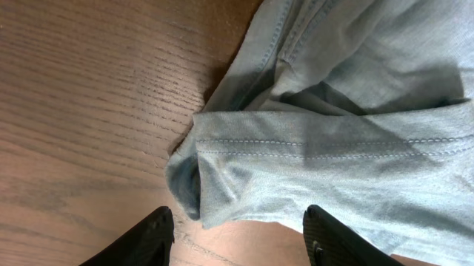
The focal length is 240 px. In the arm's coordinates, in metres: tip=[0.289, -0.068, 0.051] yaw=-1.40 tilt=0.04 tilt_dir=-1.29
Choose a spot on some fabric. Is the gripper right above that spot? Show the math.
Fabric: at (333, 128)
Going straight down, the gripper lands at: (234, 162)
Error right in the picture ≈ 0.054 m
Error up in the picture ≈ 0.017 m
Picture right, in the arm's axes = (cos(yaw), sin(yaw)) = (cos(-1.40), sin(-1.40)) = (0.170, -0.985)
Picture up, in the arm's axes = (-sin(yaw), cos(yaw)) = (0.985, 0.170)
Move = error right × picture right + error up × picture up = 0.054 × (0.170, -0.985) + 0.017 × (0.985, 0.170) = (0.026, -0.050) m
Goal = tip + move = (0.289, -0.068) + (0.026, -0.050) = (0.315, -0.118) m
Length of the move = √(0.026² + (-0.050)²) = 0.056 m
Lined up (within 0.02 m)? 0.056 ≥ 0.02, so no
